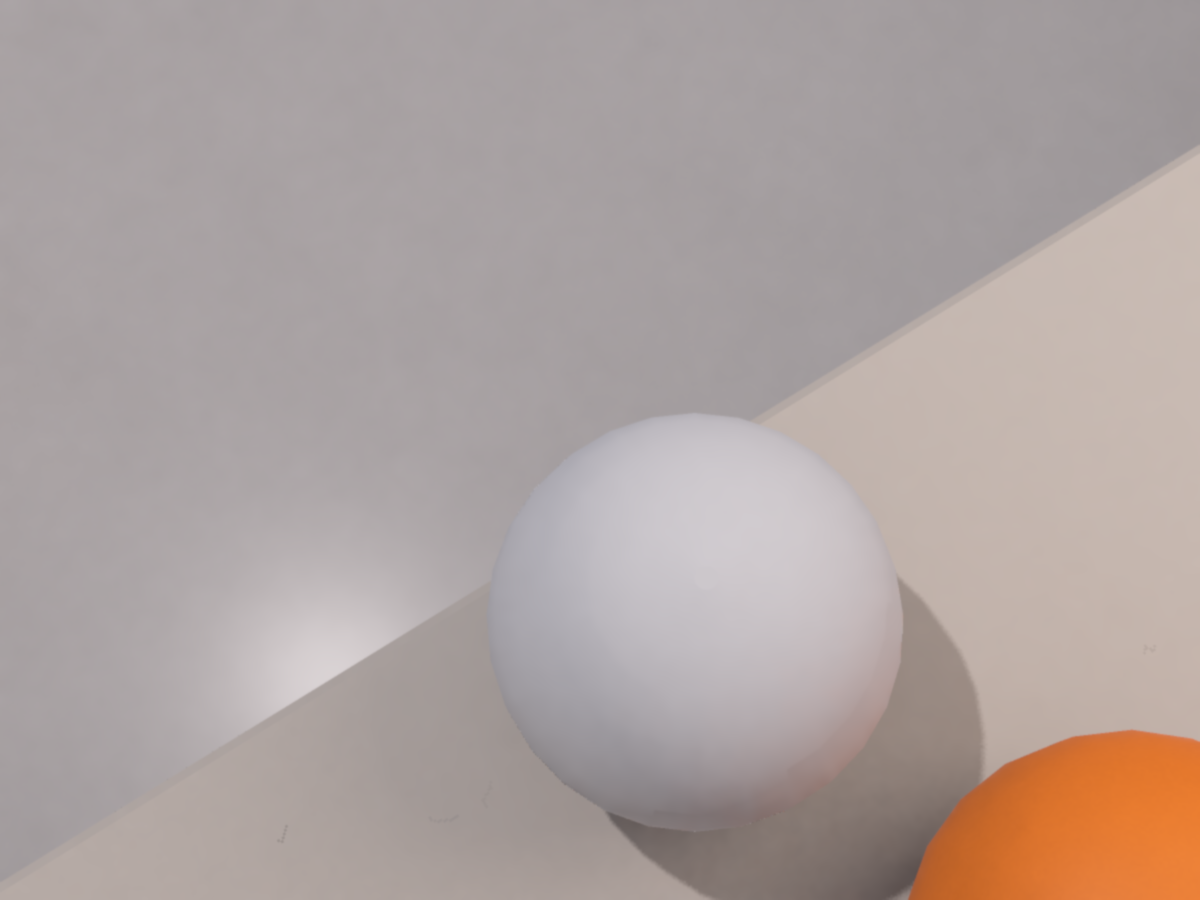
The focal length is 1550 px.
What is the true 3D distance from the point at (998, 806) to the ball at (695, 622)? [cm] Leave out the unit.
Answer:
5.5
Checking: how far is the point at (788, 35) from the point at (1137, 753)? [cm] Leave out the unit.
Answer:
101.3
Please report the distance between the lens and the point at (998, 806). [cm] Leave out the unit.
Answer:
23.0
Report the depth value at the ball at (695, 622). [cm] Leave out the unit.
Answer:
21.8
